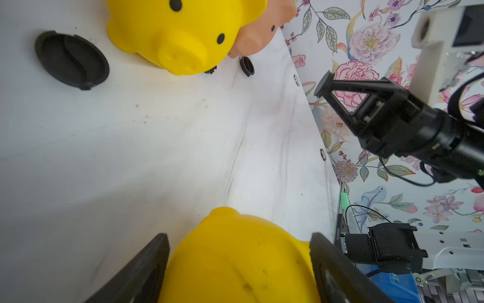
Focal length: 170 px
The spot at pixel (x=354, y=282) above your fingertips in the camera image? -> No.
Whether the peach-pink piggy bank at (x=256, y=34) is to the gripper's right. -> Yes
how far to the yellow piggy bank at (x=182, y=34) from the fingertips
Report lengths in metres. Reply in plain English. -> The gap from the gripper tips to the yellow piggy bank at (x=182, y=34) is around 0.127 m.
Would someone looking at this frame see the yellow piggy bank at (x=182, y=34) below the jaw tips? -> No.
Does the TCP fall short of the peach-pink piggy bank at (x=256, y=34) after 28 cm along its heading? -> No
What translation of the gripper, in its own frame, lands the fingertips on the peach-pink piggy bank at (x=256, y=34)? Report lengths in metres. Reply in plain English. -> The hand-frame displacement from the fingertips to the peach-pink piggy bank at (x=256, y=34) is 0.021 m right, 0.111 m up and 0.189 m forward.
